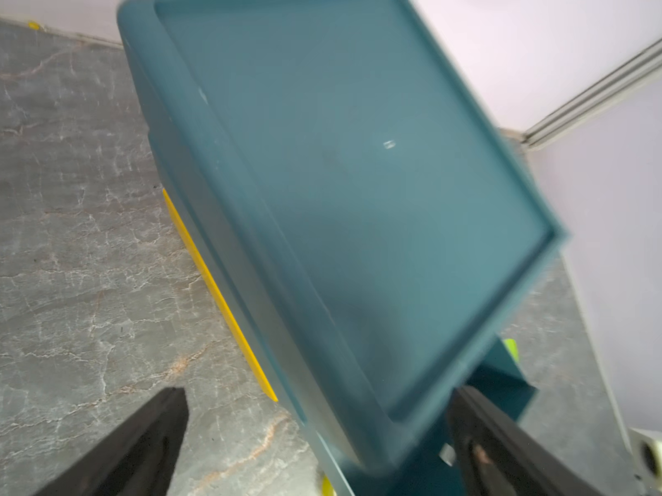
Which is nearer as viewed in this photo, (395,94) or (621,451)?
(395,94)

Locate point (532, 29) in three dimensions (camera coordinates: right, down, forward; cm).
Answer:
(31.2, -31.9, 45.3)

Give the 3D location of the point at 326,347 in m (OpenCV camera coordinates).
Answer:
(-0.002, 0.035, 0.105)

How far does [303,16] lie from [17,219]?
12.39 inches

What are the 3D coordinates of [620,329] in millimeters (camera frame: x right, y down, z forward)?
(555, 147, 579)

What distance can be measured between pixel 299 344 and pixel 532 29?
58.9cm

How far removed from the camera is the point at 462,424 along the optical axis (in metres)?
0.087

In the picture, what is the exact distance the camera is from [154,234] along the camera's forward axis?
291 millimetres

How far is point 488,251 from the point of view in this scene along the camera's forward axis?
0.156m

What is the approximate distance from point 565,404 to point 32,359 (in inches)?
27.13

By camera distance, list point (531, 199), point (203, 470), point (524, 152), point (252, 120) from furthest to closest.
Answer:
point (524, 152) > point (203, 470) > point (531, 199) > point (252, 120)

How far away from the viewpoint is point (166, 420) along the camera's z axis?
0.273 feet

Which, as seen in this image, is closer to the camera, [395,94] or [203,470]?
[395,94]

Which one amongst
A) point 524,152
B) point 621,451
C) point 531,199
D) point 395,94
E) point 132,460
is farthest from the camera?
point 524,152

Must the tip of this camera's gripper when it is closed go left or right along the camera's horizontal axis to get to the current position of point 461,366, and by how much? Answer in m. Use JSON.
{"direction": "right", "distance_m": 0.062}

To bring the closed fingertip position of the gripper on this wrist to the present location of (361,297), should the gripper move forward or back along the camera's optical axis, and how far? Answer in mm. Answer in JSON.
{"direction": "forward", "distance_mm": 21}

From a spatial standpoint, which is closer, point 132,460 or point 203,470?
point 132,460

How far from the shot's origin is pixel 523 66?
518mm

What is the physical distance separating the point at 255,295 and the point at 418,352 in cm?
7.4

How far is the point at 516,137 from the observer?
0.681 meters

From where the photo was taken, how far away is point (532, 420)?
0.435 meters

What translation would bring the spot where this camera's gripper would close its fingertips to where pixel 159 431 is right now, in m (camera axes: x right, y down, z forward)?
(-0.045, 0.002, -0.015)

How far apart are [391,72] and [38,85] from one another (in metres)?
0.384

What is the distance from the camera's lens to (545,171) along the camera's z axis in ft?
2.241

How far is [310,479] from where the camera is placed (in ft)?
0.955

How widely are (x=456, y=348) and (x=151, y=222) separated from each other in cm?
31.0

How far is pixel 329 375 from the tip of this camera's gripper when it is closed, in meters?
0.011
